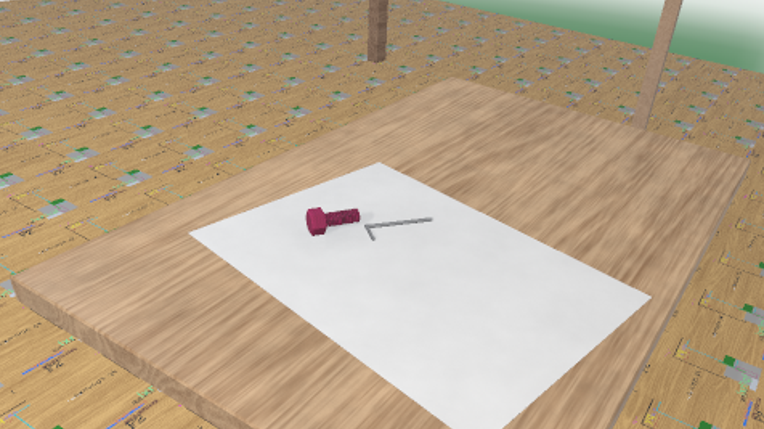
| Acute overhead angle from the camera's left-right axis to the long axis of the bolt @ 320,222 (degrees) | 22° |
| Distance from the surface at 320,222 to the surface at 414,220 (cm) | 11 centimeters |
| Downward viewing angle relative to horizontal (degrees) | 30° |
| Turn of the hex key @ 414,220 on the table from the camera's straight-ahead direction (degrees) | 72° |
